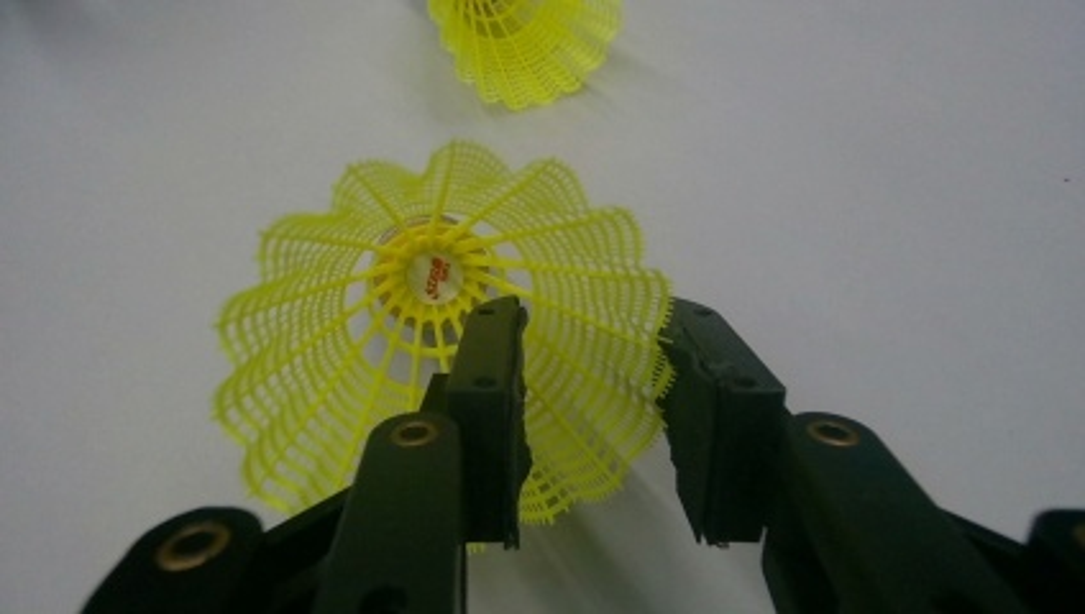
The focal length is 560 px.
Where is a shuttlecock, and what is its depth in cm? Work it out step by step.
Location: (528, 44)
Endpoints: (454, 55), (605, 55)
Apparent span = 605 - 454 = 151 px
Physical span ≈ 5.3 cm
Depth = focal length · physical span / apparent span = 560 · 5.3 / 151 = 19.7 cm
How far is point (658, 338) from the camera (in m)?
0.09
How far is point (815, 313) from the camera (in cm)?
14.3
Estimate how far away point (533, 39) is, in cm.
20.7
